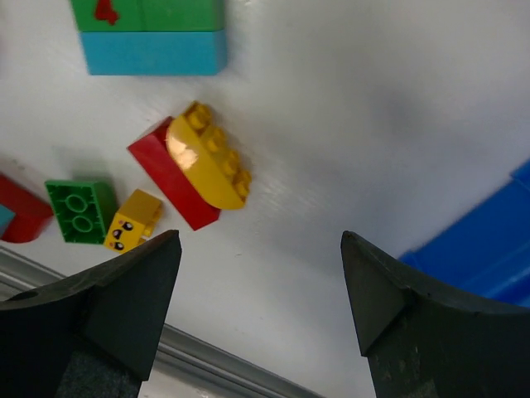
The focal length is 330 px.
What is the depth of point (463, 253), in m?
0.201
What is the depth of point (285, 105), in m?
0.193
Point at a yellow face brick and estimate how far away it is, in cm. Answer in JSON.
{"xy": [195, 143], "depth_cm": 17.3}
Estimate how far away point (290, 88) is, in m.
0.188
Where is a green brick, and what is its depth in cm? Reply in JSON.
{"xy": [85, 206], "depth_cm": 20.9}
